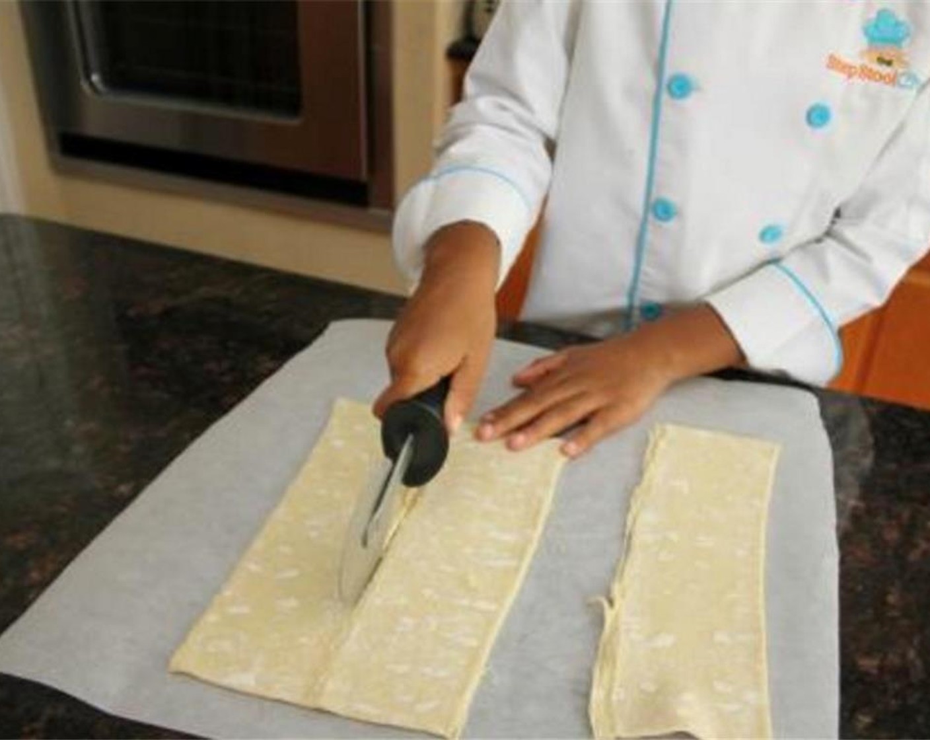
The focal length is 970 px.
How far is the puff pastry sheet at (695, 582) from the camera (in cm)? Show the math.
Edge pixels: (688, 427), (680, 733)
Physical size ≈ 15.2 cm
Size in the image = √((688 - 680)² + (733 - 427)²) = 306 px
Depth = focal length × physical size / size in the image = 970 × 15.2 / 306 = 48.2 cm
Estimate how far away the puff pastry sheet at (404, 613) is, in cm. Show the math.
Edge pixels: (362, 403), (266, 697)
Physical size ≈ 15.3 cm
Size in the image = √((362 - 266)² + (697 - 403)²) = 309 px
Depth = focal length × physical size / size in the image = 970 × 15.3 / 309 = 48.0 cm
